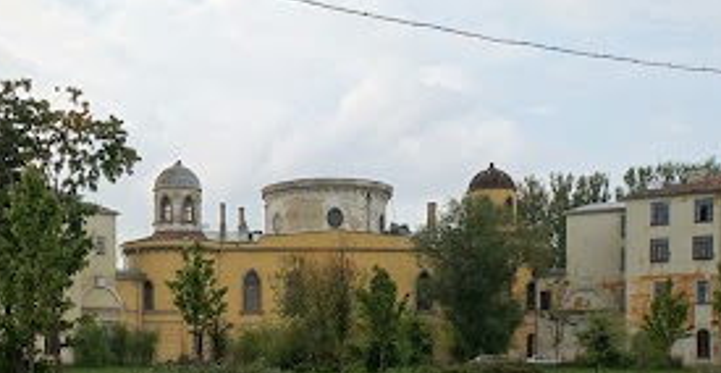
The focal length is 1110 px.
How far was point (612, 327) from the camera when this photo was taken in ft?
208

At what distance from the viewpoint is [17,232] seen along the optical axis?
1909 cm

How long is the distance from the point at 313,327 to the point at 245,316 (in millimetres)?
23905

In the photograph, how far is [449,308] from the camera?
67451mm

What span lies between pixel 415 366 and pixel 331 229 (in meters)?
26.3

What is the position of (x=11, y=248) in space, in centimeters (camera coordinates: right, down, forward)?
(-610, 109, 1940)

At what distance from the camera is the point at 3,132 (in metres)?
44.5

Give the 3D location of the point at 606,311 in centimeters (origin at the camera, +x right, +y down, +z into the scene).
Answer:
(1605, 812, 7167)

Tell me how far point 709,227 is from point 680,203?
2823 millimetres

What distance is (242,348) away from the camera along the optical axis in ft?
176

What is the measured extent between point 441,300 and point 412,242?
27.0ft

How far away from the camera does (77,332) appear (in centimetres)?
5739

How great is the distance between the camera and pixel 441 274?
67.5m

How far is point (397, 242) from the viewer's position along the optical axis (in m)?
77.3

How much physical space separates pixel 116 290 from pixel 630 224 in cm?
3638

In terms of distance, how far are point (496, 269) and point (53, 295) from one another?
164 ft

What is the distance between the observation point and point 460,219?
6972 cm

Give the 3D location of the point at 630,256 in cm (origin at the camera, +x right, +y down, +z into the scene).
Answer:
(1925, 497, 7867)
